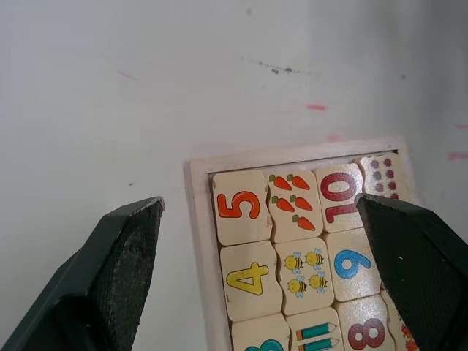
the tile seen at x=244, y=221, width
Measure in inches. Roughly is fine. Tell me briefly.
Answer:
Around 1 in, I'd say.
What's the distance to the puzzle board from the camera position in inches? Roughly is fine. Answer in a sentence.
Answer:
It's roughly 6 in from the lens.
